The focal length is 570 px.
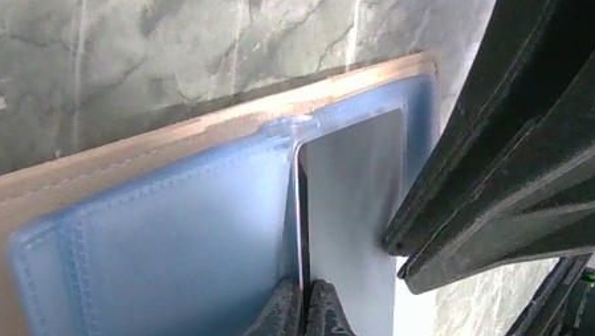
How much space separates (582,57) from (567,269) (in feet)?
0.961

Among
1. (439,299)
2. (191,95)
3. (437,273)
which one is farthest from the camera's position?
(439,299)

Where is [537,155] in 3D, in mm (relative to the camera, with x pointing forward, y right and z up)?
(127, 54, 3)

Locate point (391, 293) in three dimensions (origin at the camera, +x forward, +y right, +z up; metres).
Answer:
(0.188, 0.032, -0.042)

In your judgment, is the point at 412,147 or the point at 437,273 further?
the point at 412,147

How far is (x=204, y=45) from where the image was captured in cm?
12.0

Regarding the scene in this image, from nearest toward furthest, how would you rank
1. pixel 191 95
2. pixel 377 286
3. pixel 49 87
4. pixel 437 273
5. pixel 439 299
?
pixel 49 87
pixel 191 95
pixel 437 273
pixel 377 286
pixel 439 299

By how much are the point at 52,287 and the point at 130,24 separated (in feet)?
0.158

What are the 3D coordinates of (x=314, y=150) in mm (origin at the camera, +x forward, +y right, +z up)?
(145, 5, 4)

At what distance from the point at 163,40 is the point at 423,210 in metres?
0.086

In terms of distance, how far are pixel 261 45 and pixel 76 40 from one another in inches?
1.72

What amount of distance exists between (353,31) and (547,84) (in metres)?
0.052

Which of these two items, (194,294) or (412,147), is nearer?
(194,294)

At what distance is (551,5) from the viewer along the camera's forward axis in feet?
0.409

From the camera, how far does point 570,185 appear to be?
0.457 feet

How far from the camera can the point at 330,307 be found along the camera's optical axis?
0.117m

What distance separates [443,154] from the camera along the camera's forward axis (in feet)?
0.501

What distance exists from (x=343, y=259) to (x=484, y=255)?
39 mm

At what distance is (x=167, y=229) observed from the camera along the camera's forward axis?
0.374ft

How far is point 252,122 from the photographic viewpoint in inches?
5.20

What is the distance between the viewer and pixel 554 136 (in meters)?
0.123

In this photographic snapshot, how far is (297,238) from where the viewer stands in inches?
5.59

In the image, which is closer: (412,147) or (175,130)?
(175,130)
